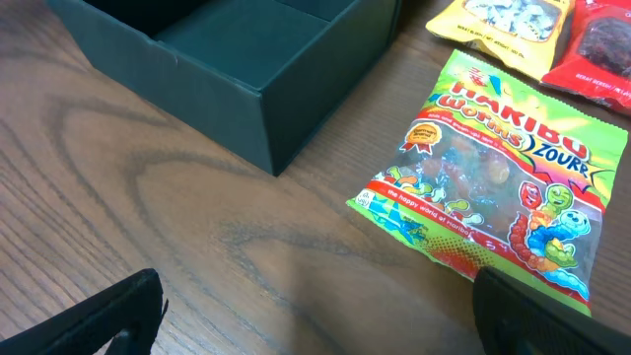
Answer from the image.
Operator: Would turning the camera right reduce the error in centring the red packet at (x=590, y=74)?
Robot: Yes
Operator: Would packing the red packet at (x=590, y=74) away shrink the tally of items right of the gripper in the camera's view?
Robot: Yes
Operator: When adding a border on one side to centre the bag at (x=489, y=195), which side is left without a border, right or left?
Robot: Left
